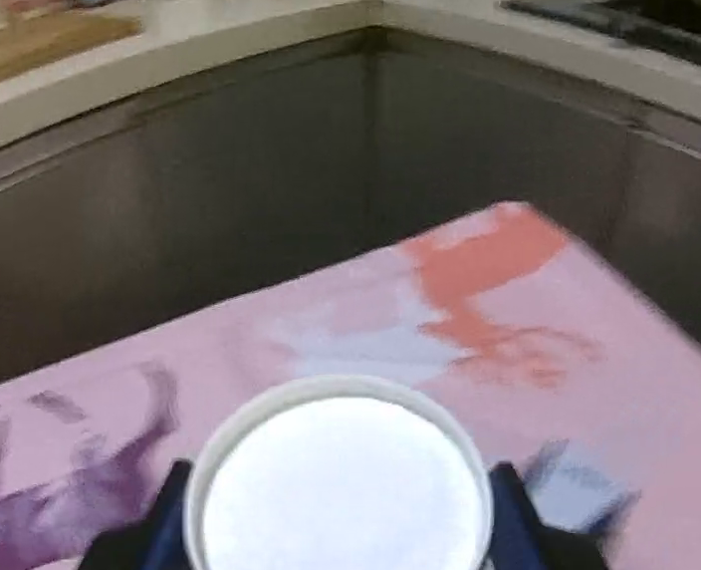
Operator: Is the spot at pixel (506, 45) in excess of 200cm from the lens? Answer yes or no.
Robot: No
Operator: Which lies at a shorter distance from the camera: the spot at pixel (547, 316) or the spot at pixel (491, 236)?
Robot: The spot at pixel (547, 316)
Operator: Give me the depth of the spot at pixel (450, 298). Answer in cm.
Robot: 43.4cm
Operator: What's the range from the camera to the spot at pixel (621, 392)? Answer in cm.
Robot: 36.0cm
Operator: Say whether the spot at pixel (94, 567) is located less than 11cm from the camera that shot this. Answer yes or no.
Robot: Yes
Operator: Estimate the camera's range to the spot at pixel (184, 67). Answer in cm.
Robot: 60.9cm
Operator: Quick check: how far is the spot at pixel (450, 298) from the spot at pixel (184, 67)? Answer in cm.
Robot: 38.7cm
